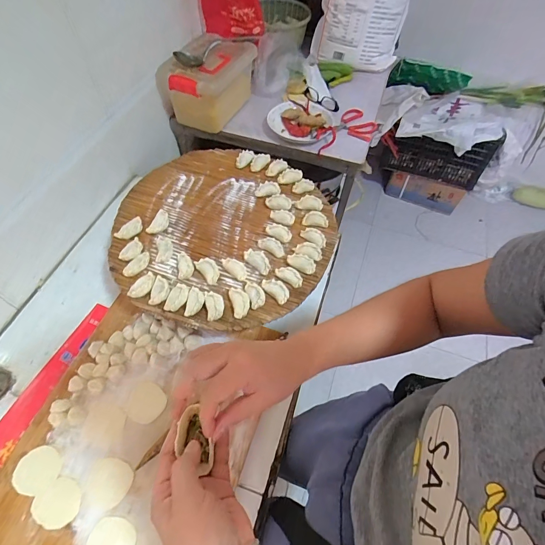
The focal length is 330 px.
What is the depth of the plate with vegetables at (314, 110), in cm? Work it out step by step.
Endpoints: (266, 118), (332, 124)
Actual span ≈ 20.6 cm
Span in the image = √((332 - 266)² + (124 - 118)²) = 66 px
Depth = focal length · actual span / span in the image = 330 · 20.6 / 66 = 103.0 cm
